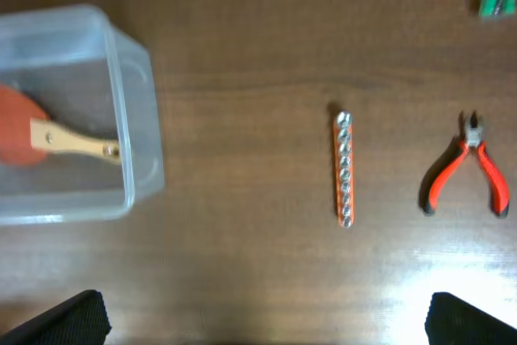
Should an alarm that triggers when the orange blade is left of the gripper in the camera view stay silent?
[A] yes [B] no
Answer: B
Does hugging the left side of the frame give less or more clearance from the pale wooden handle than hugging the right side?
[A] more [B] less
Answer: B
